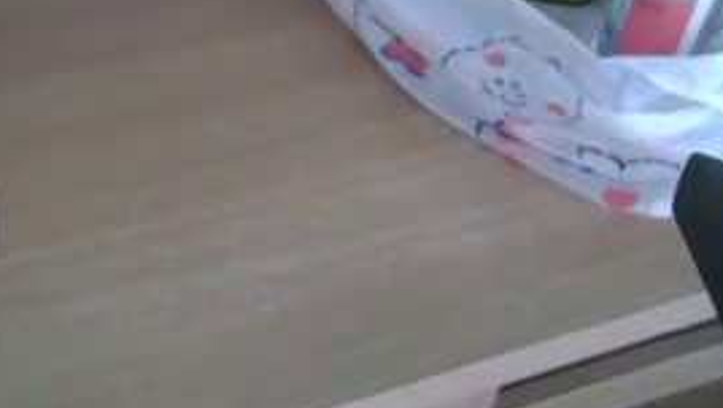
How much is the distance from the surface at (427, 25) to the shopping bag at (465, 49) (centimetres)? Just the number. 2.4
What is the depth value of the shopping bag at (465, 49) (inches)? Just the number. 18.0
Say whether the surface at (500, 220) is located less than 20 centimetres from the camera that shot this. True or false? false
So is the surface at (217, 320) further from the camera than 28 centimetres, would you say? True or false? true
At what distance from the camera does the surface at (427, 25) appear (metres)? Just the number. 0.466
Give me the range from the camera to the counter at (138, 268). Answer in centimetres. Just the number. 42.0
